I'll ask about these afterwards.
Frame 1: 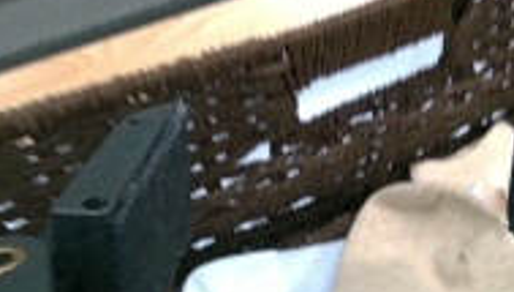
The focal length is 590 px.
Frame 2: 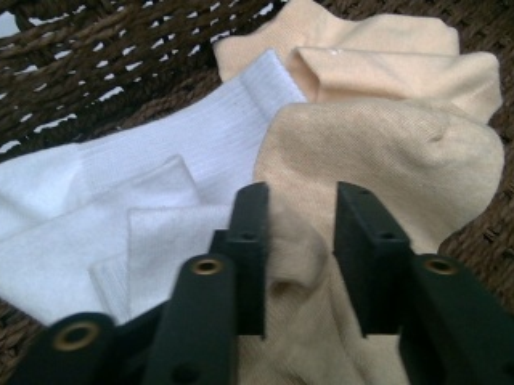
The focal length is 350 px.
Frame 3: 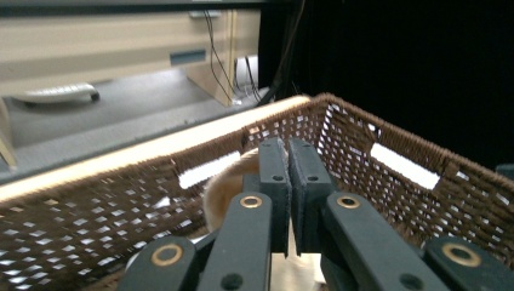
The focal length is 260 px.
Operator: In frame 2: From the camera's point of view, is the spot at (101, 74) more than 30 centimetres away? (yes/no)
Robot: no
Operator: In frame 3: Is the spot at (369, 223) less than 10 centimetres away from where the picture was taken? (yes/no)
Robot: yes
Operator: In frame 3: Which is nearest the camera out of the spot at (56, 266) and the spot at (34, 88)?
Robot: the spot at (56, 266)
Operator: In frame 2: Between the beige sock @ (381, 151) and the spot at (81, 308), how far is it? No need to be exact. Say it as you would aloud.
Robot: eleven centimetres
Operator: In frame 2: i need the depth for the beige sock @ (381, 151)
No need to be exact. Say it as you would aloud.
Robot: ten centimetres
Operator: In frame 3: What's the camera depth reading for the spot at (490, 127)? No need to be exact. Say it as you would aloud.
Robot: ninety-four centimetres
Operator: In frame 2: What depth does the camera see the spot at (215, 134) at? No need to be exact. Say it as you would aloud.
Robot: fifteen centimetres
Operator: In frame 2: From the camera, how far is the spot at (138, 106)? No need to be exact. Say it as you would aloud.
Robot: seventeen centimetres
